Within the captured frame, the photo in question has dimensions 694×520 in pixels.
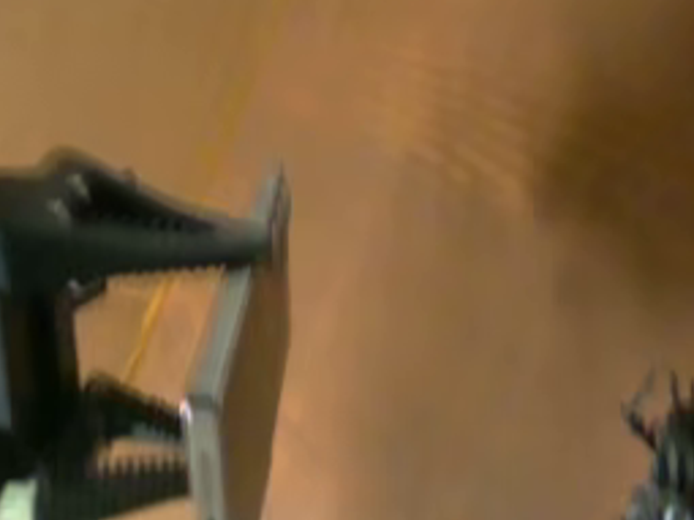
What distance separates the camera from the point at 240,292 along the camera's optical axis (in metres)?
0.255

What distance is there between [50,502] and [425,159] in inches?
12.46

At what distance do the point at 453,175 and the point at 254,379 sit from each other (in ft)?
0.830

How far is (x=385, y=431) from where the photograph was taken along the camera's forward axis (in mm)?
489

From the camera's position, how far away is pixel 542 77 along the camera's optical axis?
17.80 inches

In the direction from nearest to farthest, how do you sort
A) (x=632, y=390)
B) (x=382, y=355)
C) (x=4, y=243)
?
(x=4, y=243)
(x=632, y=390)
(x=382, y=355)

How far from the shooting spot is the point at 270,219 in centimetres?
30.1

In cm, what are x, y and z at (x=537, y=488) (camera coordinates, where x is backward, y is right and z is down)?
(-38.4, 7.3, 9.1)

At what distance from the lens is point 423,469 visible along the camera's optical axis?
45.0 centimetres

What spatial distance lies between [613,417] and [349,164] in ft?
0.983

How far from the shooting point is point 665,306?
0.353 meters

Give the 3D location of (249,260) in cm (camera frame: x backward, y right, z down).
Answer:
(-26.7, -3.0, 0.0)

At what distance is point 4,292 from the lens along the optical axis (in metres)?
0.246

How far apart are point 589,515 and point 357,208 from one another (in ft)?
0.898

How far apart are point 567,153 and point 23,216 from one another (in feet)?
0.865

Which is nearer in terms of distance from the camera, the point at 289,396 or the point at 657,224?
the point at 657,224

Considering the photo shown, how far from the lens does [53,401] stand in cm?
30.8

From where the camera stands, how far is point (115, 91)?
82.6 centimetres

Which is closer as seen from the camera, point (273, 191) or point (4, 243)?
point (4, 243)

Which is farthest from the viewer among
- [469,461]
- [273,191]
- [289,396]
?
[289,396]

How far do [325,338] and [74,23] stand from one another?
1.385ft

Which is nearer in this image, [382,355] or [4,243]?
[4,243]

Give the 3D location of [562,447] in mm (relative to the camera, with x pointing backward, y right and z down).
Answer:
(-378, 82, 73)
